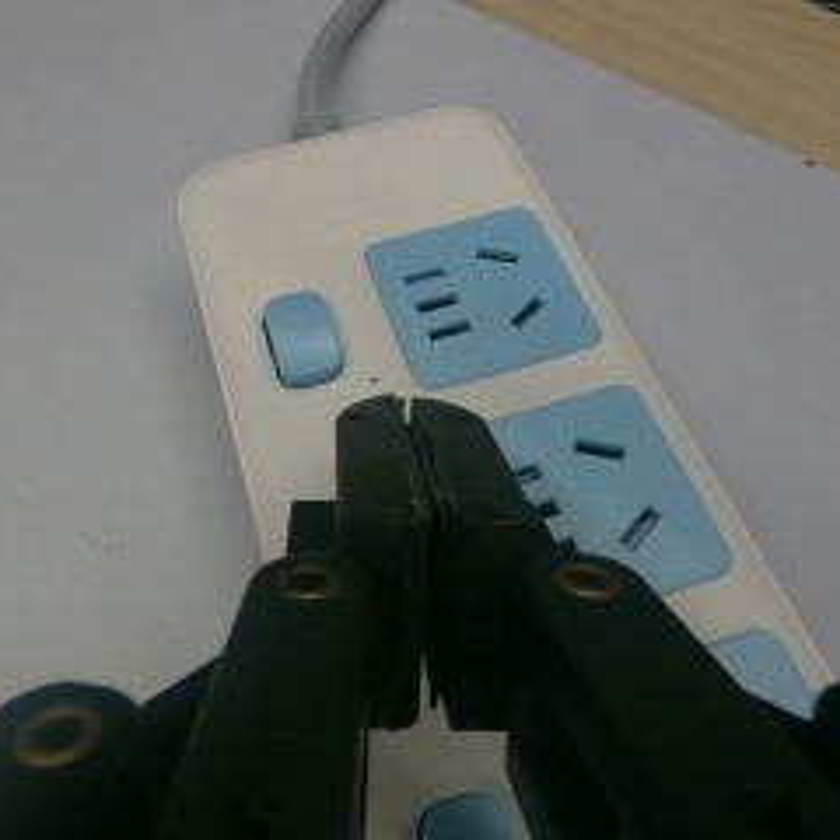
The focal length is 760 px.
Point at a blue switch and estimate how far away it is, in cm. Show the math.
Pixel: (299, 334)
Edges: (272, 349), (339, 328)
Size in pixels = sqrt((339 - 272)**2 + (349 - 328)**2) = 70 px
Physical size ~ 1.2 cm
Distance from the camera = focal length * physical size / size in pixels = 760 * 1.2 / 70 = 13.0 cm
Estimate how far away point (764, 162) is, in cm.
19.0
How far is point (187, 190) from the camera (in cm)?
15.4
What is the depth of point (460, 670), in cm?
7.5
